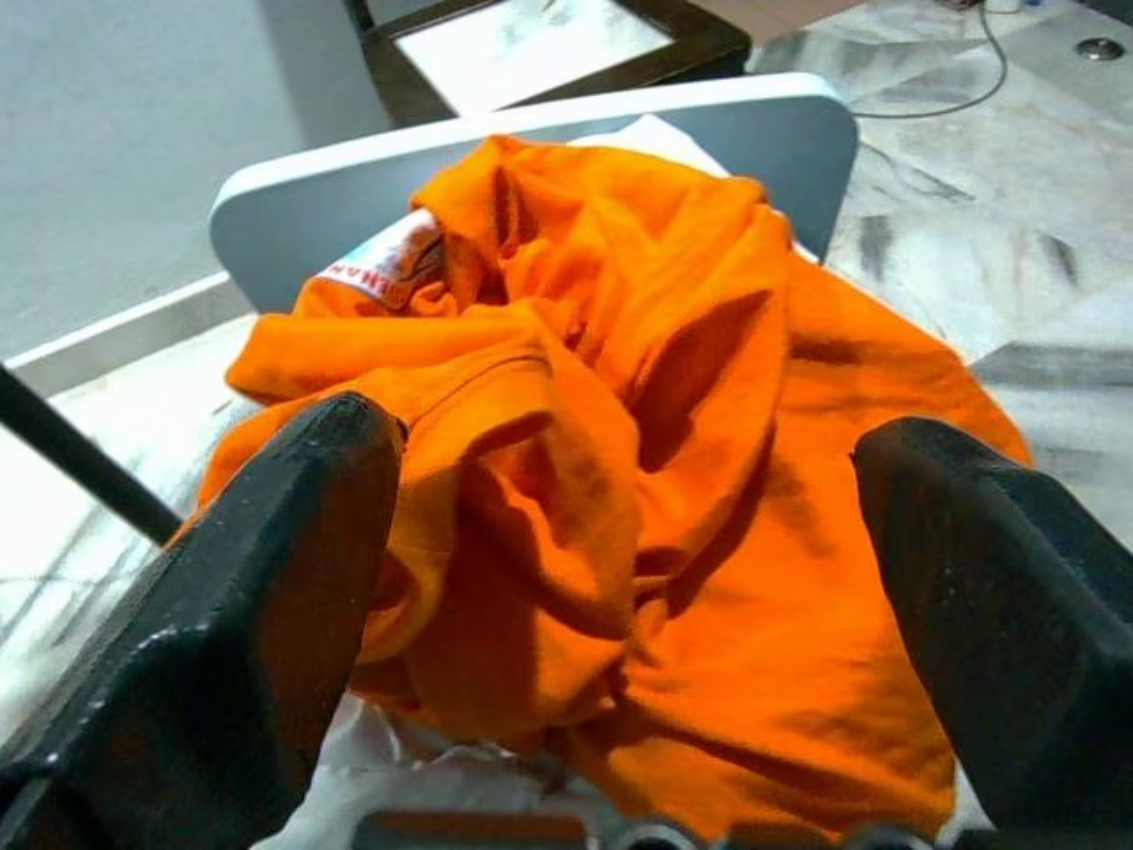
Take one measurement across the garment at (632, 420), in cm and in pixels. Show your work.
Real size ≈ 22.4 cm
Edges: (549, 754), (695, 170)
Size in the image = sqrt((695 - 549)^2 + (754 - 170)^2) = 602 px
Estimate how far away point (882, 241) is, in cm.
119.3
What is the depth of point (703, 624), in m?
0.214
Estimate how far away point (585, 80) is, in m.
0.814
